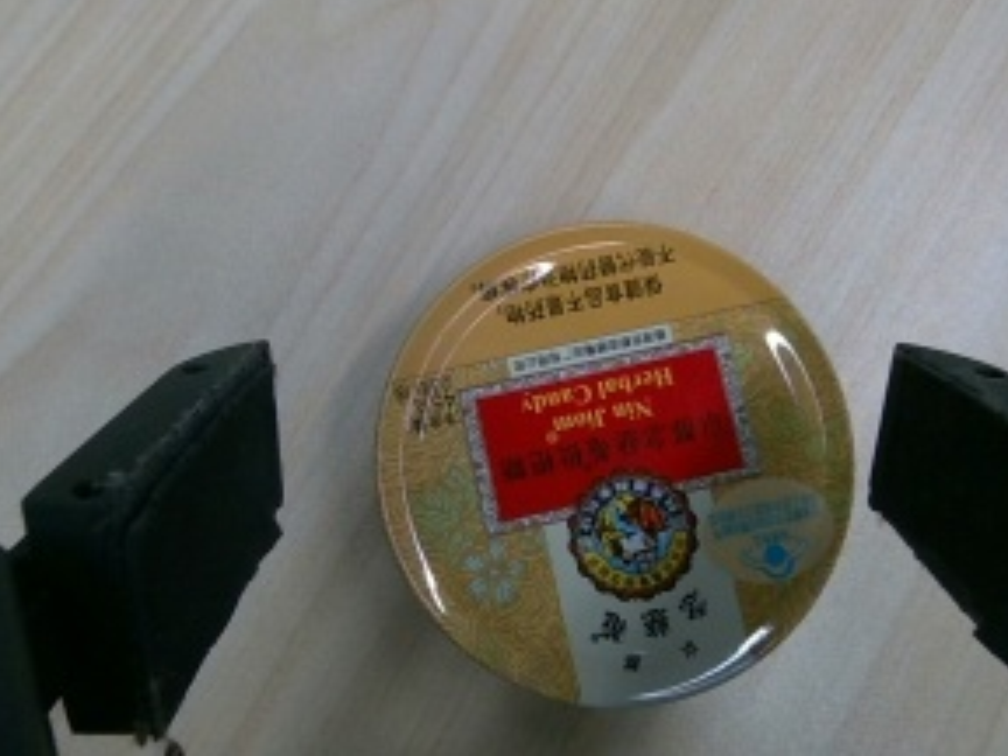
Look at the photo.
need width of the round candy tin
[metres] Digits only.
0.069
